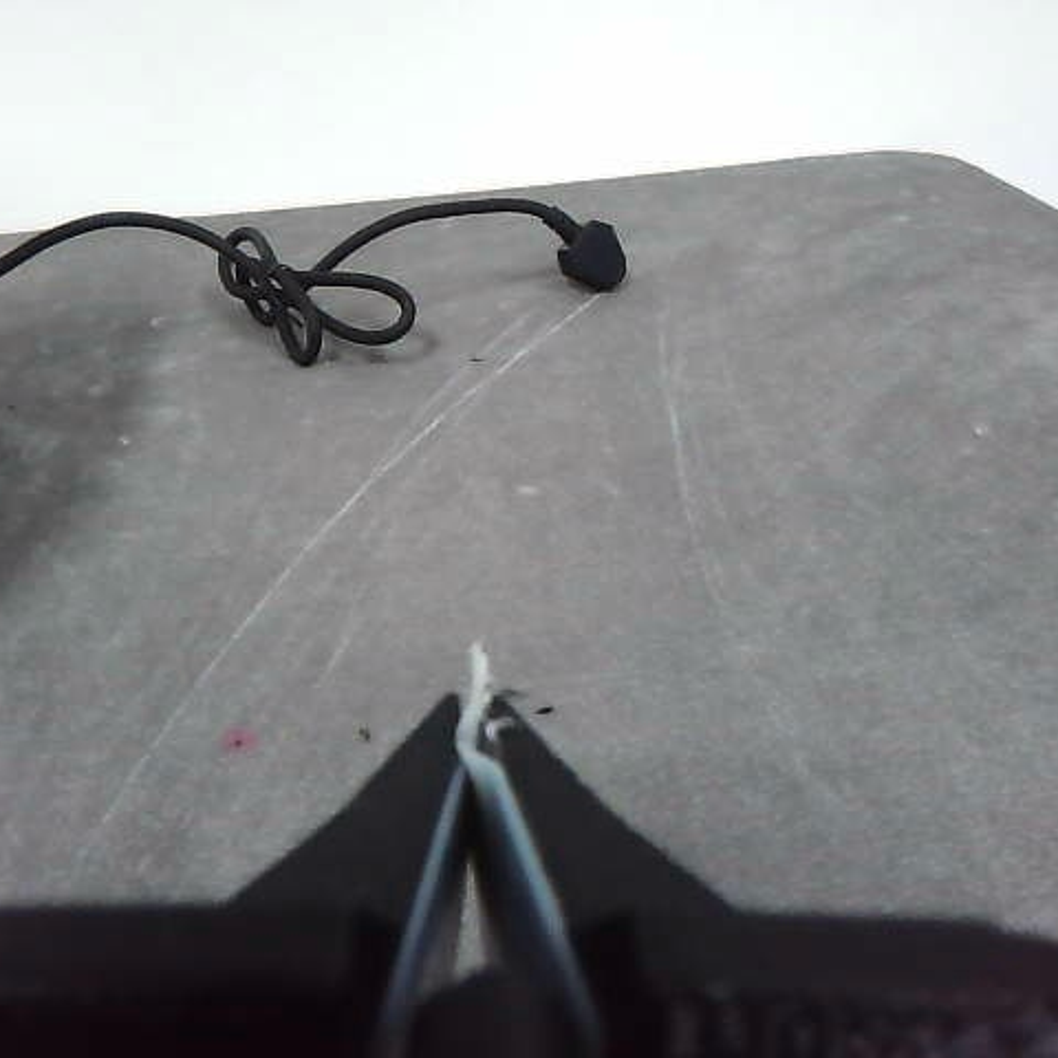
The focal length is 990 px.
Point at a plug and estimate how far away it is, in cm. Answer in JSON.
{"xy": [594, 258], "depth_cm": 52.9}
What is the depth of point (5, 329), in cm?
53.9
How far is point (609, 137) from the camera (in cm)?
69.3
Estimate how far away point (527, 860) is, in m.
0.086
